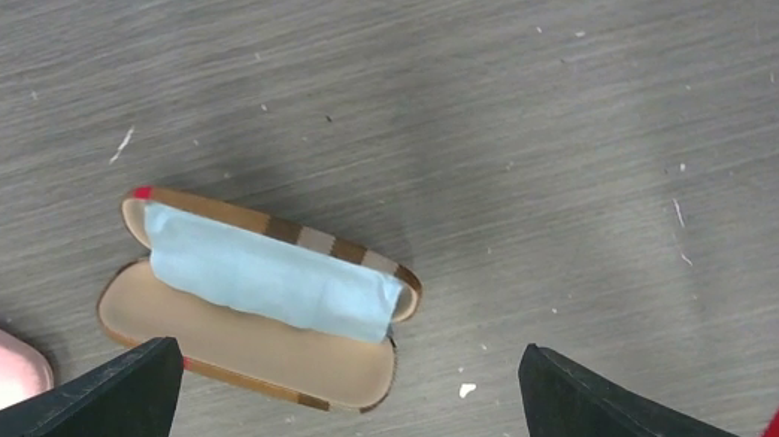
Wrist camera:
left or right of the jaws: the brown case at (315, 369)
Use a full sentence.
From the hand's current position, the brown case is to the left.
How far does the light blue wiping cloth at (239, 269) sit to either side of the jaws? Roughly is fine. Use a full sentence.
In the left-right direction, the light blue wiping cloth at (239, 269) is displaced from the claw by 0.06m left.
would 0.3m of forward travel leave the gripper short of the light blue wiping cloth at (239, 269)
no
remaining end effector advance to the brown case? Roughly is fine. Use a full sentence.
Looking down the gripper's axis, the fingertips are behind the brown case by 0.08m.
